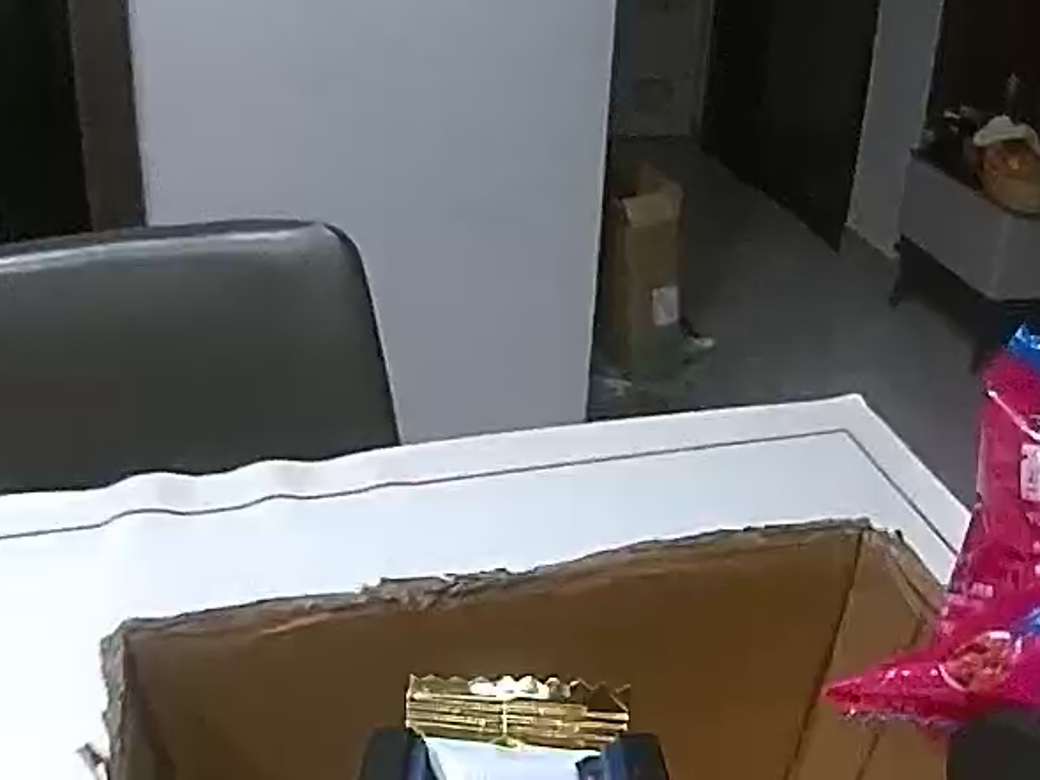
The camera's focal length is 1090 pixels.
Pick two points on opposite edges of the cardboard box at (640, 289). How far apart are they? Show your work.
Real size: about 32.0 cm
Edge pixels: (639, 161), (642, 378)
Size in the image = sqrt((642 - 639)^2 + (378 - 161)^2) = 217 px
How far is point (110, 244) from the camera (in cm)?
61.3
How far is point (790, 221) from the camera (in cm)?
293.6
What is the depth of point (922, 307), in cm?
252.5
